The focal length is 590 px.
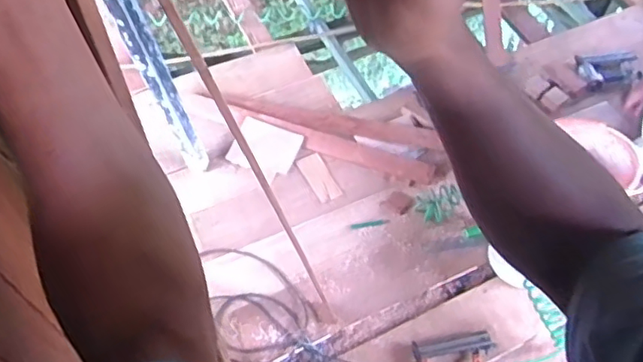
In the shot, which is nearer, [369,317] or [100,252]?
[100,252]

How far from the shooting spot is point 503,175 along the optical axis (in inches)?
15.25

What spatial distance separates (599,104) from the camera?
186.4 centimetres

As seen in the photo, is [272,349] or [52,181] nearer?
[52,181]

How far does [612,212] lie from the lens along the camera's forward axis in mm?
392

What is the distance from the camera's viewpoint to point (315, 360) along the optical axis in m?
1.509

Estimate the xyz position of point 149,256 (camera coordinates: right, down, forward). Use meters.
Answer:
(-0.103, 0.045, 0.353)

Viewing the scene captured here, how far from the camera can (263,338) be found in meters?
1.539

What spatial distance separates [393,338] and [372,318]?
3.74 inches

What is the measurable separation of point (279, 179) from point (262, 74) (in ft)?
1.452

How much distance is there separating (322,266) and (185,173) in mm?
526

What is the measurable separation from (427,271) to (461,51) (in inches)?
54.72

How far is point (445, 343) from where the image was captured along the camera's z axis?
1469mm

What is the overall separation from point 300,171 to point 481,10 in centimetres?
104.7

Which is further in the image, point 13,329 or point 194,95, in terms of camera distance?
point 194,95

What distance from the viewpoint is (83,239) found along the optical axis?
337 mm

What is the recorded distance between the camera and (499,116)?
14.16 inches

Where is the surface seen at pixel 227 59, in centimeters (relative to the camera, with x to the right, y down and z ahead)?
(-34.6, -44.9, 218.0)

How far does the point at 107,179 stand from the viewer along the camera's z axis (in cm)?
33.9

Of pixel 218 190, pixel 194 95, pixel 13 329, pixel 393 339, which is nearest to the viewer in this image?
pixel 13 329

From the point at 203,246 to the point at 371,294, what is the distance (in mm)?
501

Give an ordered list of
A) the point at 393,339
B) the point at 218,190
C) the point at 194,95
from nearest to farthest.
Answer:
the point at 393,339
the point at 218,190
the point at 194,95

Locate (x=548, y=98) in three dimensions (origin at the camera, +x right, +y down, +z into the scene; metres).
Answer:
(0.735, -0.268, 1.905)
